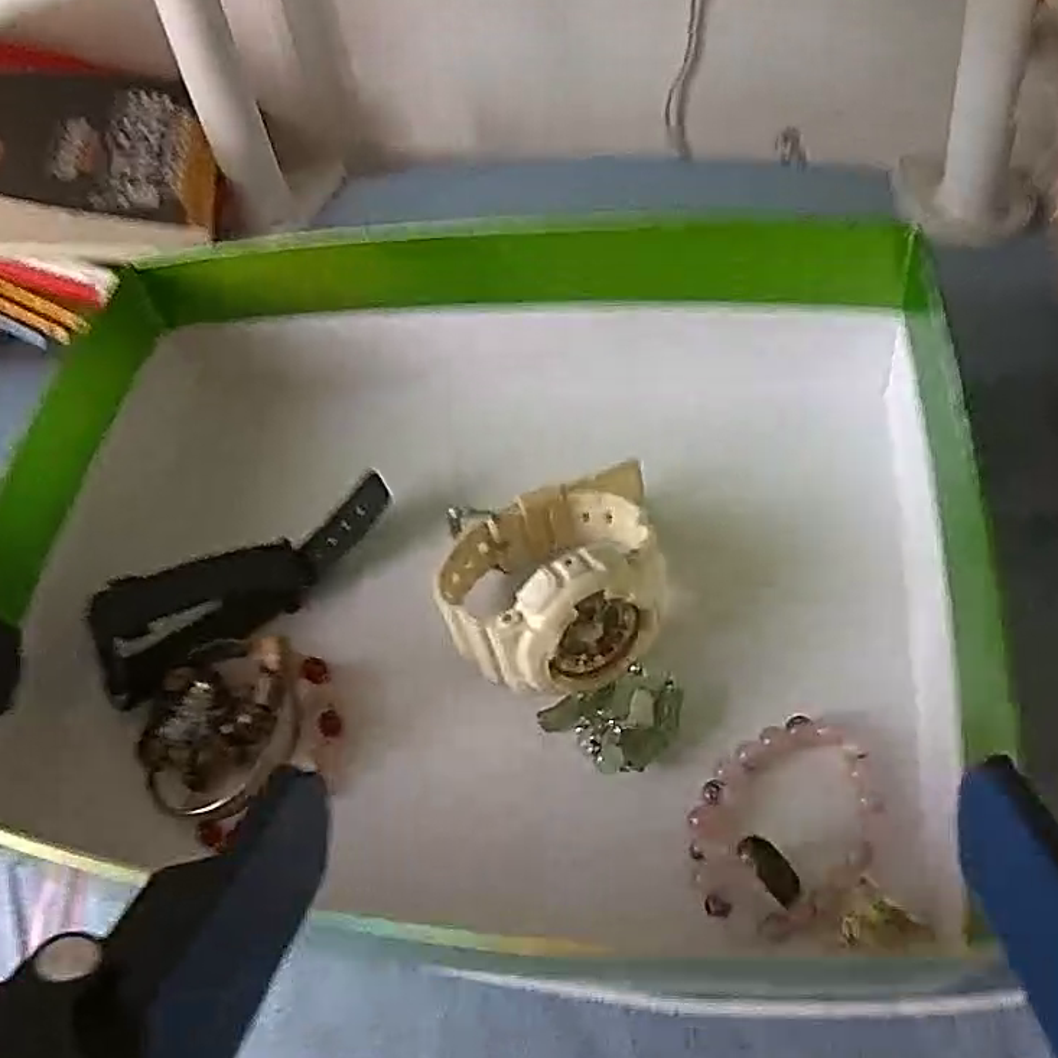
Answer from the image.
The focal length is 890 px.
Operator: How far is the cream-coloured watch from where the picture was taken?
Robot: The camera sees the cream-coloured watch at a depth of 23.1 cm.
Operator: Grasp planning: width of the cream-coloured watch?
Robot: From the image, the width of the cream-coloured watch is estimated at 6.0 cm.
